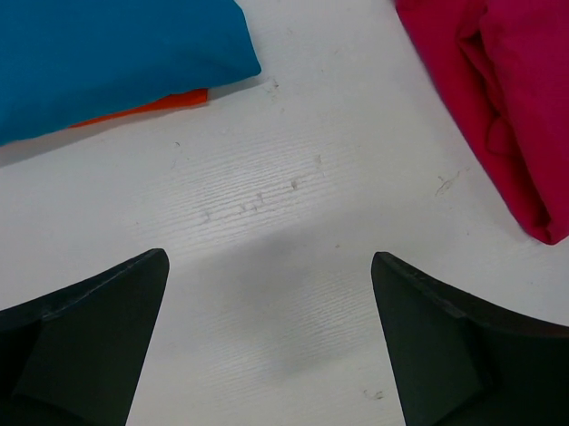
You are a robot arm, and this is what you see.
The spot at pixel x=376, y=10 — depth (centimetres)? Around 30.6 centimetres.
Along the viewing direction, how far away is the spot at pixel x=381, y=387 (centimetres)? About 29.4 centimetres.
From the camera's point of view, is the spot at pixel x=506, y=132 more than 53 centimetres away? No
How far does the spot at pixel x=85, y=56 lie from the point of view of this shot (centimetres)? Estimated at 24.1 centimetres.
